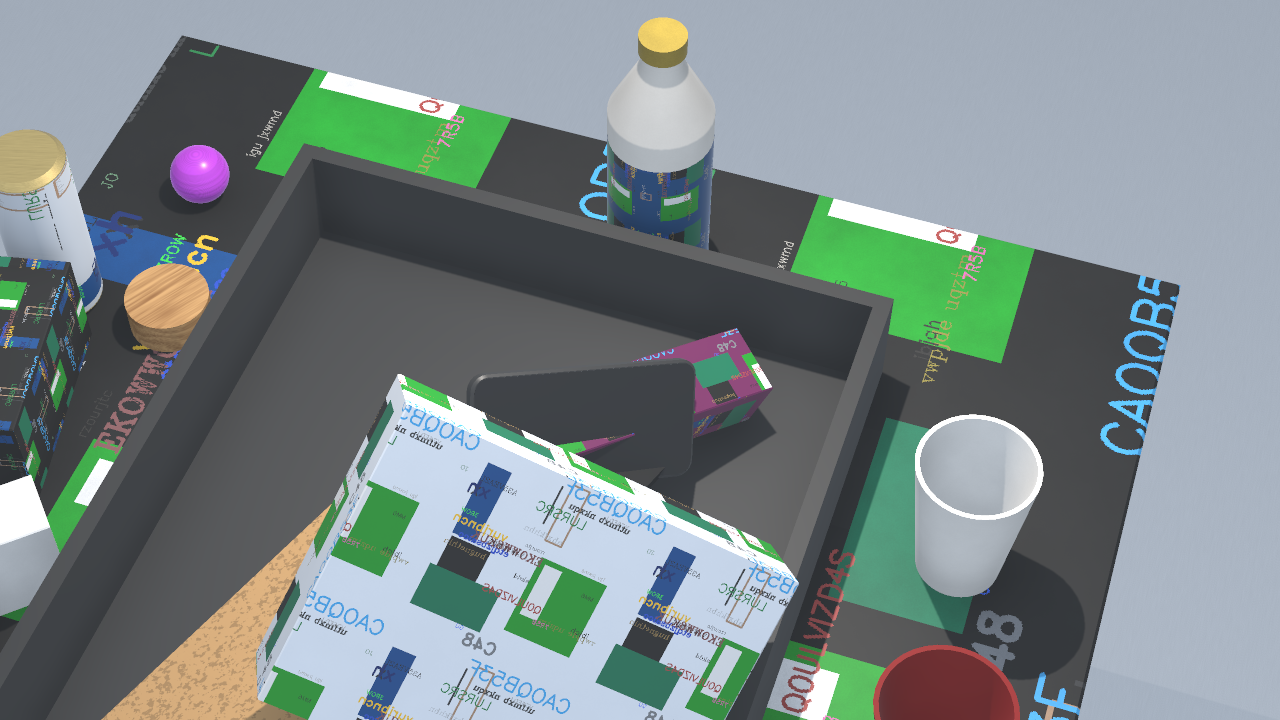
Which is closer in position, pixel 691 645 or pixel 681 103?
pixel 691 645

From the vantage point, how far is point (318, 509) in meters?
1.360

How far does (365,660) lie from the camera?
43.57 inches

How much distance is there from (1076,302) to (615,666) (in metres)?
0.495

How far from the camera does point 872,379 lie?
1.379 metres

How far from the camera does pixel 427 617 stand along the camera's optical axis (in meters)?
1.107

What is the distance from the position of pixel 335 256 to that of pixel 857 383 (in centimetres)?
37.8

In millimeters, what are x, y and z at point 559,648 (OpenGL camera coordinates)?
(-41, -147, -1124)

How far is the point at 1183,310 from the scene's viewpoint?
7.437 ft

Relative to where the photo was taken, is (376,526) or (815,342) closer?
(376,526)

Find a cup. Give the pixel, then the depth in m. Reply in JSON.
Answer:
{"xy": [974, 484], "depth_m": 1.326}

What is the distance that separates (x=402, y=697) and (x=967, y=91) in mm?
1501

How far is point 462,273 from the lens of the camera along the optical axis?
1477mm

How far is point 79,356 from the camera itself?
1.423m

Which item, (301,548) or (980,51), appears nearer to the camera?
(301,548)

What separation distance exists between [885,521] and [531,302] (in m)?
0.281

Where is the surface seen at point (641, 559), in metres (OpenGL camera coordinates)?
(0.001, -0.101, -1.120)

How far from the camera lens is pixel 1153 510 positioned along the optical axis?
6.940 feet

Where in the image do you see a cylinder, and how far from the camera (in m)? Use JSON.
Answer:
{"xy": [165, 305], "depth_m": 1.430}
